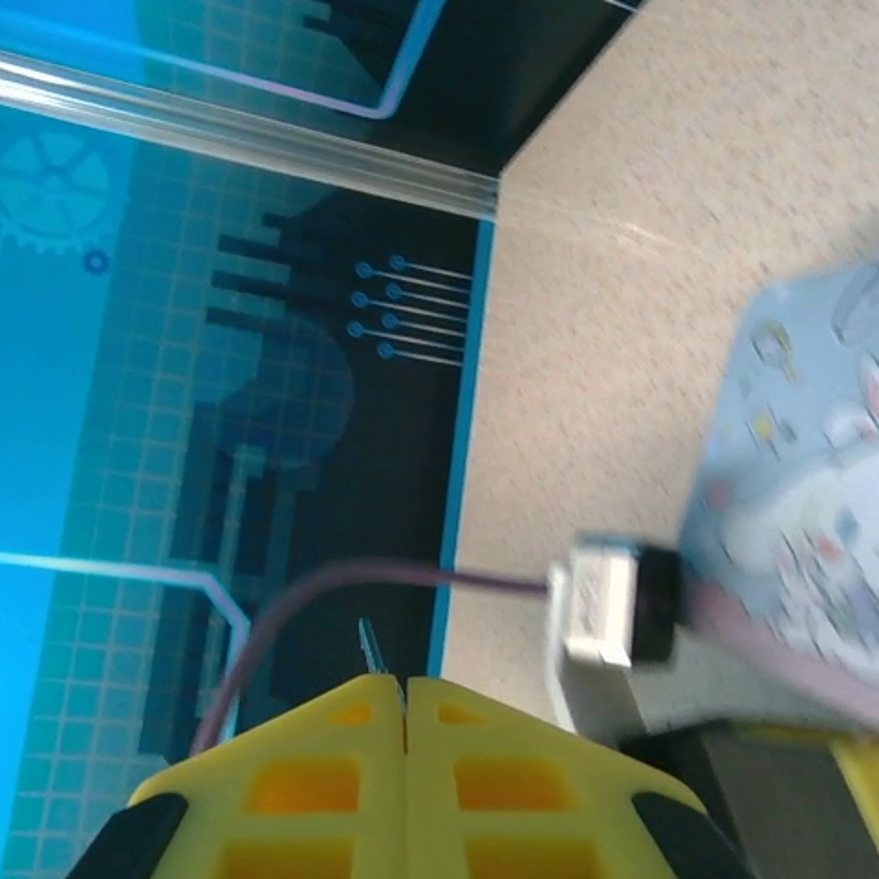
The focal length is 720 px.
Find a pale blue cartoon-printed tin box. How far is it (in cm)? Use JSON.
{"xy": [830, 531], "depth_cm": 20.4}
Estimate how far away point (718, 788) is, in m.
0.193
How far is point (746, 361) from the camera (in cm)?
25.1
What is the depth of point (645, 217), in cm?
49.4
